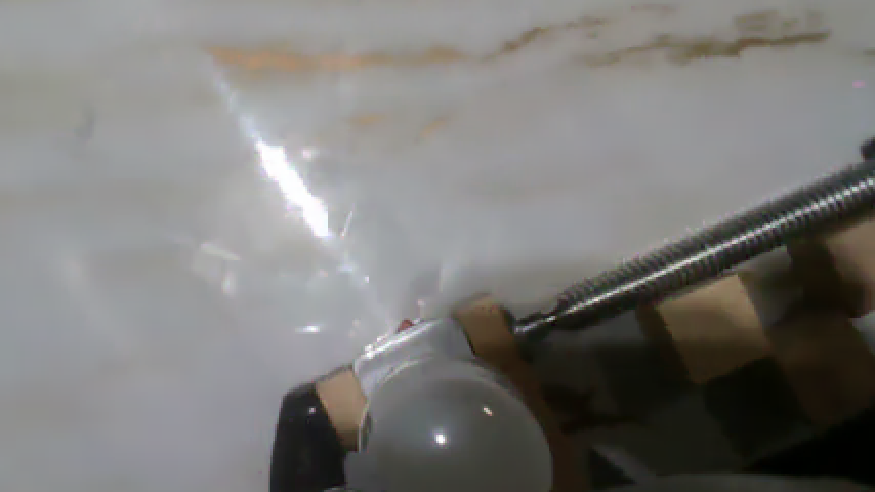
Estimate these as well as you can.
> Verify: width of the wooden block at 705,333 > 0.019 metres?
[A] No [B] Yes
[B]
> From where this photo was taken, how far away is the wooden block at 705,333?
[A] 0.315 metres [B] 0.157 metres
[A]
